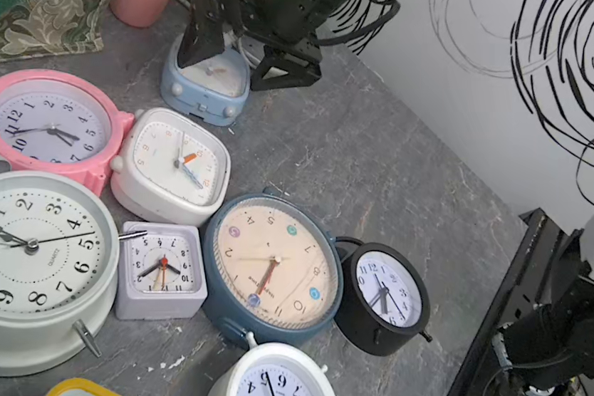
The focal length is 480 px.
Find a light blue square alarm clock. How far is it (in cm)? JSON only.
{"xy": [206, 90], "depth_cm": 48.7}
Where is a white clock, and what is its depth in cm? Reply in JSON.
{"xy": [172, 164], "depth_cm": 41.0}
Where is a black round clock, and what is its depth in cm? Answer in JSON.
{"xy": [386, 307], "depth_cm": 41.8}
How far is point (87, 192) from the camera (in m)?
0.33
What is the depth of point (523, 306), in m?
0.54
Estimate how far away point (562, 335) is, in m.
0.42
